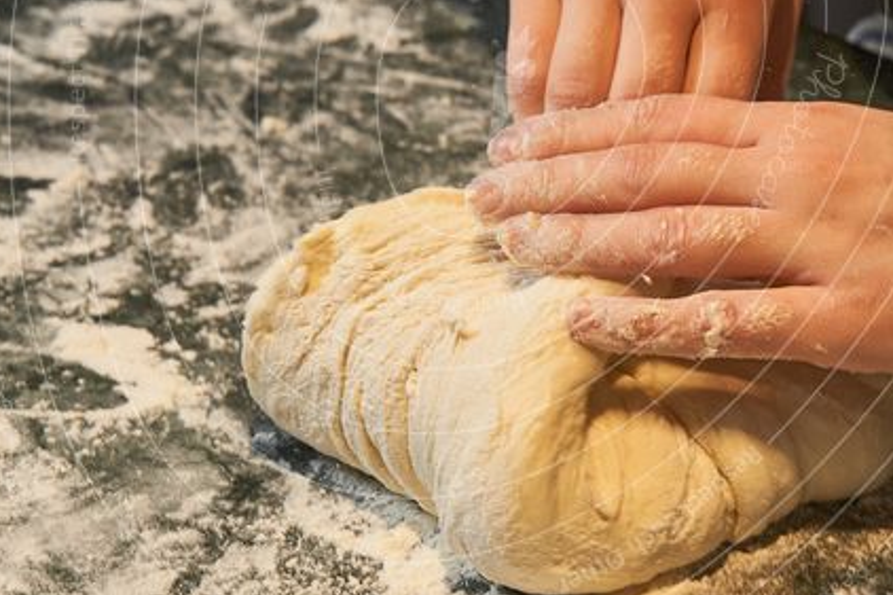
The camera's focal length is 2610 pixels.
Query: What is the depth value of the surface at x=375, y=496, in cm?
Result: 79.1 cm
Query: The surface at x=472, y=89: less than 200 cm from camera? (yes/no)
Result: yes
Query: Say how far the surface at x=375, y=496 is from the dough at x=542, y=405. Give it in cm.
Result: 7.7 cm
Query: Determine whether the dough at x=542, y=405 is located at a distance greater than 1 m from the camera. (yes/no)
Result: no
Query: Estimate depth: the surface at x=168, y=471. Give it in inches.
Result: 31.6 in
